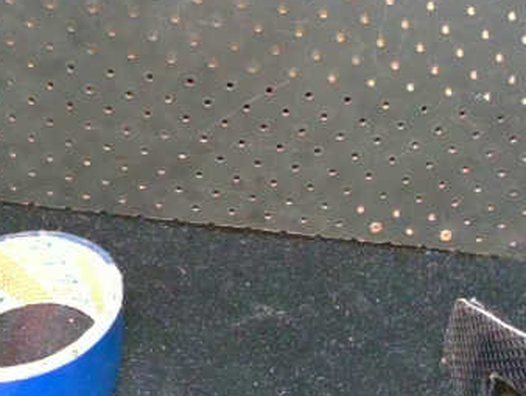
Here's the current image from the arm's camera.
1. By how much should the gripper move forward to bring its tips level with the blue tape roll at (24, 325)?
12.3 cm
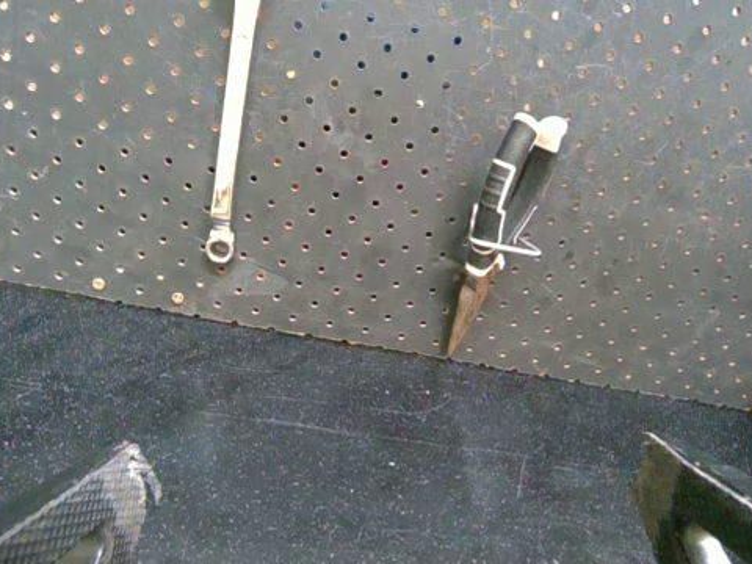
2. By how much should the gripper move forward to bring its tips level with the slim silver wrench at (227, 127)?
23.3 cm
